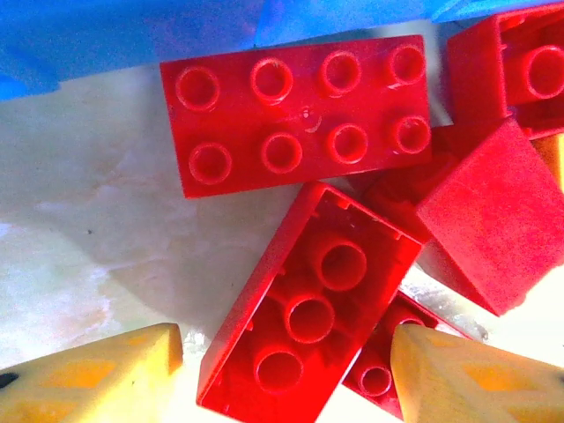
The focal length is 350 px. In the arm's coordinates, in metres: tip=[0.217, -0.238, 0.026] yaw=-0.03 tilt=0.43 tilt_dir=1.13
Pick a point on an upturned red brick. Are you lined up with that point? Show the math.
Upturned red brick: pixel (307, 317)
Going straight down, the gripper lands at: (285, 319)
Error right in the image ≈ 0.005 m
Error up in the image ≈ 0.002 m
Image right, in the arm's axes = (cos(yaw), sin(yaw)) = (cos(-0.03), sin(-0.03)) = (1.000, -0.030)
Image up, in the arm's axes = (-sin(yaw), cos(yaw)) = (0.030, 1.000)
Move = error right × image right + error up × image up = 0.005 × (1.000, -0.030) + 0.002 × (0.030, 1.000) = (0.005, 0.002) m
Target = tip + move = (0.217, -0.238) + (0.005, 0.002) = (0.222, -0.236) m
Length of the move = √(0.005² + 0.002²) = 0.005 m
Lined up (within 0.02 m)? 0.005 < 0.02, so yes
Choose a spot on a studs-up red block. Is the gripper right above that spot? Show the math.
Studs-up red block: pixel (295, 110)
Going straight down, the gripper lands at: (285, 319)
Error right in the image ≈ 0.000 m
Error up in the image ≈ 0.055 m
Image right, in the arm's axes = (cos(yaw), sin(yaw)) = (cos(-0.03), sin(-0.03)) = (1.000, -0.030)
Image up, in the arm's axes = (-sin(yaw), cos(yaw)) = (0.030, 1.000)
Move = error right × image right + error up × image up = 0.000 × (1.000, -0.030) + 0.055 × (0.030, 1.000) = (0.002, 0.055) m
Target = tip + move = (0.217, -0.238) + (0.002, 0.055) = (0.219, -0.183) m
Length of the move = √(0.002² + 0.055²) = 0.055 m
Lined up (within 0.02 m)? 0.055 ≥ 0.02, so no
